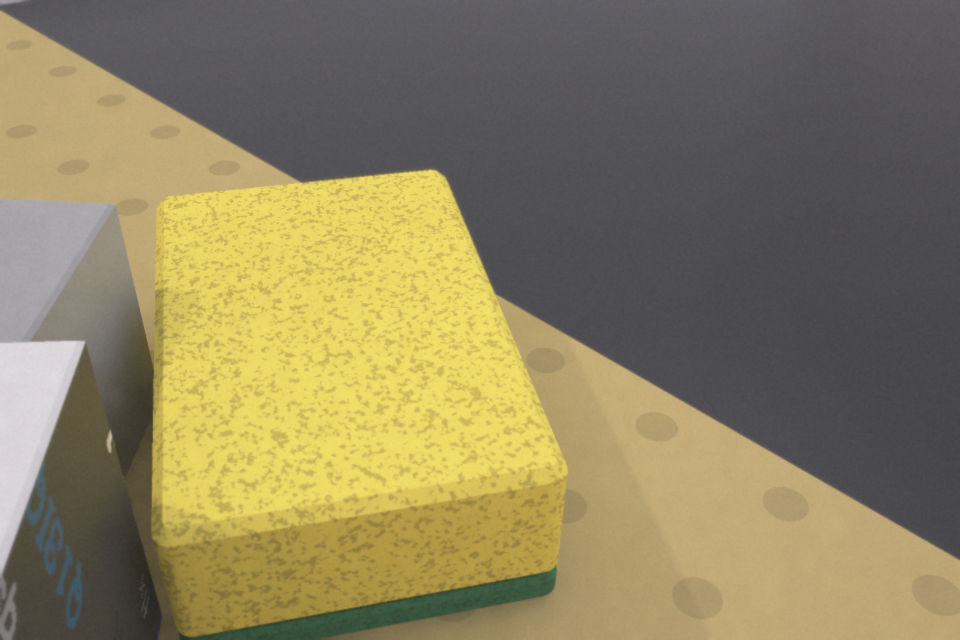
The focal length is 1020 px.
Depth reading at the sponge at x=340, y=415? About 0.175 meters
Tell me how far it is between the spot at x=3, y=201 and the sponge at x=340, y=415. About 0.079 meters
Which of these is closer to the viewer: the spot at x=674, y=520 or the spot at x=516, y=535? The spot at x=516, y=535
Does the spot at x=535, y=232 sit beyond the 4 meters mark from the camera? No
The spot at x=825, y=77 — depth? About 2.582 meters
The spot at x=383, y=135 and the spot at x=535, y=232: distance? About 0.506 meters
Looking at this photo, what's the depth of the spot at x=3, y=201? About 0.193 meters
how far is it the spot at x=516, y=535 to the spot at x=674, y=520 About 0.043 meters
